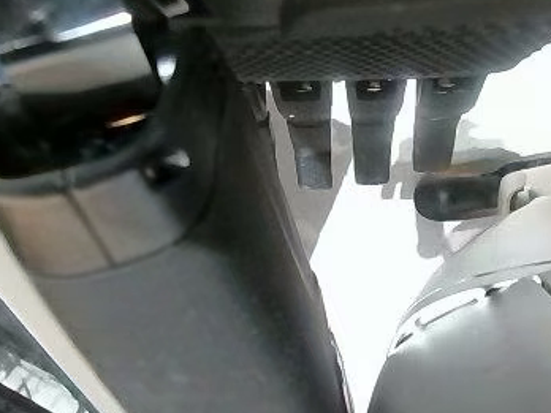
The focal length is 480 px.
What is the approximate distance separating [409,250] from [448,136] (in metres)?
0.445

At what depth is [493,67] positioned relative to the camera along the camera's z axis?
0.244ft

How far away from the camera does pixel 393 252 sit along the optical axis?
586mm

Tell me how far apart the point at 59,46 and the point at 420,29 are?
0.041 meters

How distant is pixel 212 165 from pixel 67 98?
0.053 ft

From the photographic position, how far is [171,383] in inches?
2.38

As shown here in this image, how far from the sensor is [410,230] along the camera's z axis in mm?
573

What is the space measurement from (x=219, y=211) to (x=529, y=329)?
0.054 meters

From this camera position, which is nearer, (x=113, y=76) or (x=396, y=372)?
(x=113, y=76)

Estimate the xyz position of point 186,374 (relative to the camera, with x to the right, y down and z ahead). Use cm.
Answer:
(-1.1, 2.1, 6.0)

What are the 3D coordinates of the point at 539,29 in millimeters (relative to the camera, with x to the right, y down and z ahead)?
(34, -23, 62)

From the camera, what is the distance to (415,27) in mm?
62

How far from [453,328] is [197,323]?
51 millimetres

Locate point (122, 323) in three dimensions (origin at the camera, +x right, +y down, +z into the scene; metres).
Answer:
(-0.017, 0.013, 0.055)

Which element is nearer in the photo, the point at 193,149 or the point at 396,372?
the point at 193,149

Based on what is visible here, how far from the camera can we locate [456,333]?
3.19 inches

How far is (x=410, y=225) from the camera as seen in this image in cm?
57.3

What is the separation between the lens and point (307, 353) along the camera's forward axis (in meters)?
0.065

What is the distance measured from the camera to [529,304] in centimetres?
8.0
